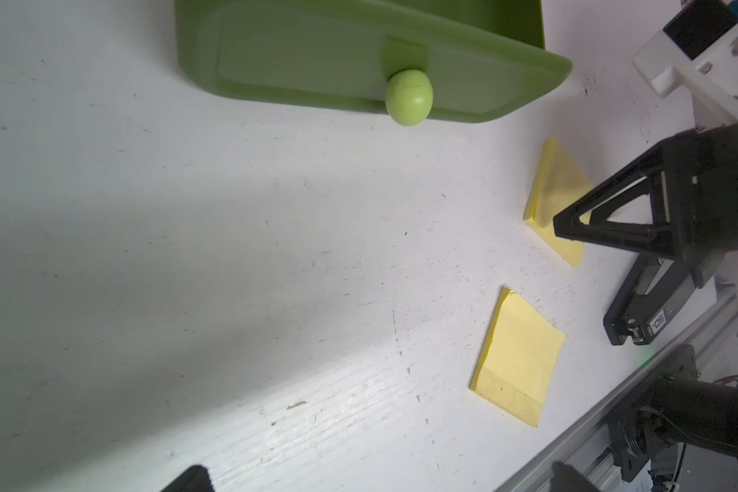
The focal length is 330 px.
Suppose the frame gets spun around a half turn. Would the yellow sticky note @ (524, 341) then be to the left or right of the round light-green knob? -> left
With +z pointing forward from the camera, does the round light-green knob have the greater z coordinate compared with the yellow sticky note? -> no
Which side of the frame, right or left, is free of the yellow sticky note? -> left
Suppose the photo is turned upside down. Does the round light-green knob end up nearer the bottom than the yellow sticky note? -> yes
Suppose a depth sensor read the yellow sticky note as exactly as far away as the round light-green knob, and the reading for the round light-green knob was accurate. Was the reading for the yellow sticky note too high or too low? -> too low
